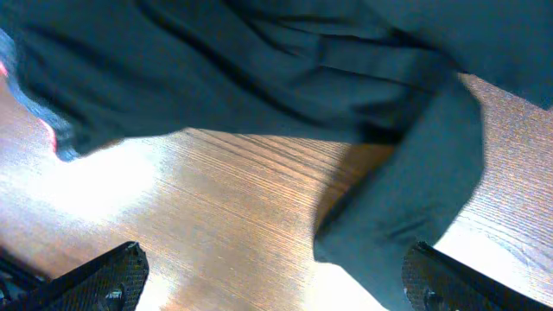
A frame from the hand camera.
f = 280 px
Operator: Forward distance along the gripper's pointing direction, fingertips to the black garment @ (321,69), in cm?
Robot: 20.0 cm in the pointing direction.
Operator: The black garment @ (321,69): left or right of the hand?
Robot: Hmm, right.
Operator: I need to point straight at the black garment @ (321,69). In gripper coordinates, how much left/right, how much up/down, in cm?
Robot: Shift 4.3 cm right and 3.5 cm up.
